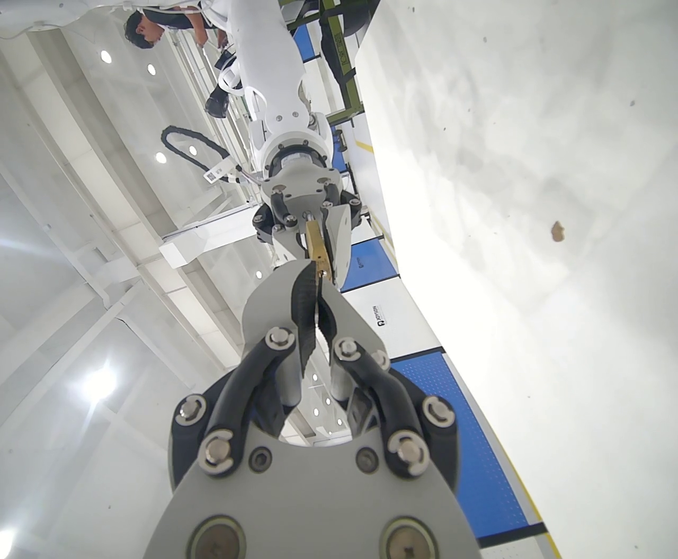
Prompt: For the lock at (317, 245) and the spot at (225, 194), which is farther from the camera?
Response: spot at (225, 194)

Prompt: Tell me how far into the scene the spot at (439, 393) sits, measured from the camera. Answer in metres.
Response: 2.20

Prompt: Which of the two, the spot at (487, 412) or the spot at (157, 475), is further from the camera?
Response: spot at (157, 475)

